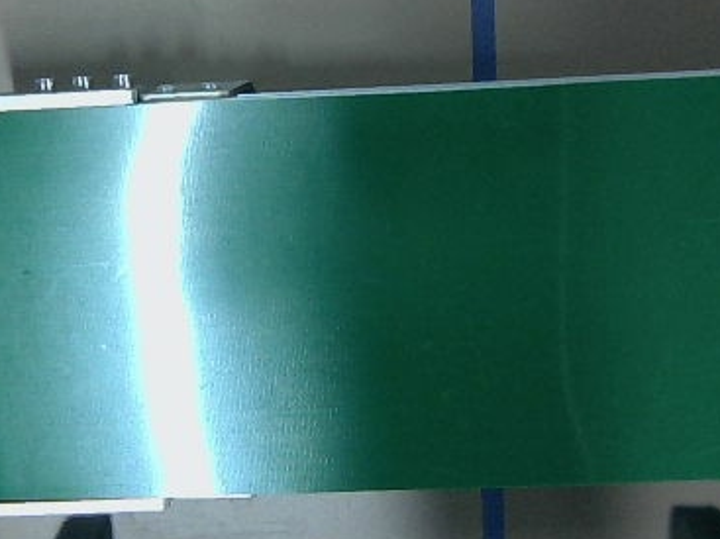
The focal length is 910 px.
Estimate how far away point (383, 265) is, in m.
0.334
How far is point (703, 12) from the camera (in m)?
0.381
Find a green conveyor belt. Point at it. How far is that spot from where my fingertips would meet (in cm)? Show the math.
Where the fingertips would meet: pixel (383, 532), depth ≈ 16.0 cm
Green conveyor belt: pixel (624, 281), depth ≈ 33.2 cm
Ahead = object depth − fingertip depth = 33.2 − 16.0 = 17.2 cm
Right of the fingertips ≈ 10.1 cm
Down from the fingertips ≈ -3.0 cm
Distance = √(ahead² + right² + down²) = √(17.2² + 10.1² + (-3.0)²) = 20.2 cm
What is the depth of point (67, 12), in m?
0.391
